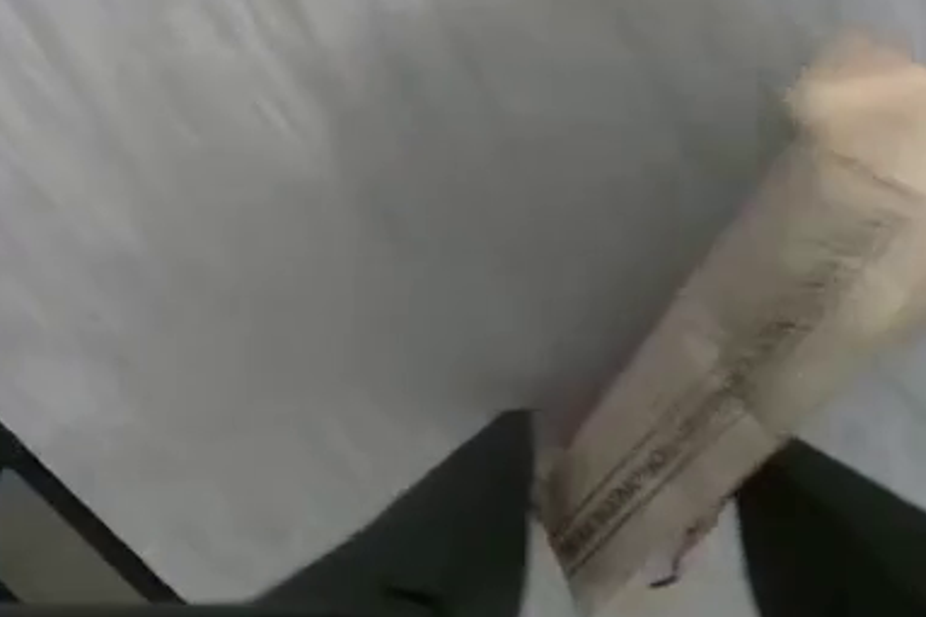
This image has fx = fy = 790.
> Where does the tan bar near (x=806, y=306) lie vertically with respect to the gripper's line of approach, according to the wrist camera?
Up by 0.026 metres.
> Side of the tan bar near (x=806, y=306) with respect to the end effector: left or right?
Right.
